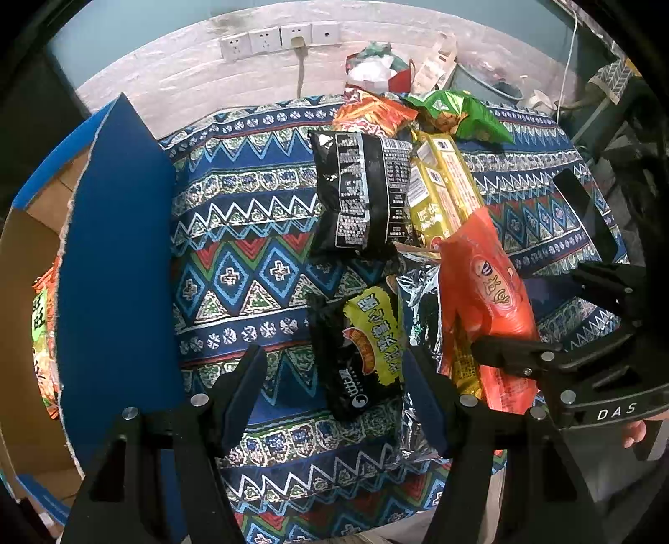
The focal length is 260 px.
Camera distance of the spot at pixel 144,277? A rough figure will do.
14 centimeters.
Find the shiny silver wrapper and give the pixel.
420,310
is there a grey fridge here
No.
